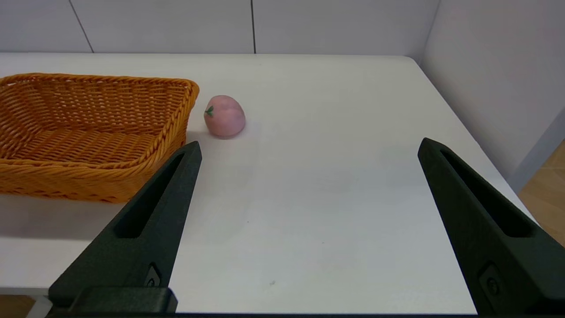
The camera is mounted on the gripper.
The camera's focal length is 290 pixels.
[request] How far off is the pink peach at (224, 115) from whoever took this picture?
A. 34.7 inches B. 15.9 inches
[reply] B.
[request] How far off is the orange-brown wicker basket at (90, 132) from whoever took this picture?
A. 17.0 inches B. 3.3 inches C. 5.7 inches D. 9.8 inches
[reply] A.
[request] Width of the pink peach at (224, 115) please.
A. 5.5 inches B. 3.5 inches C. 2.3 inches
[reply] C.
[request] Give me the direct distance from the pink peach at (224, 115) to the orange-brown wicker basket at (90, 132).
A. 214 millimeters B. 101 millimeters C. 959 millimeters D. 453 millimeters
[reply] A.
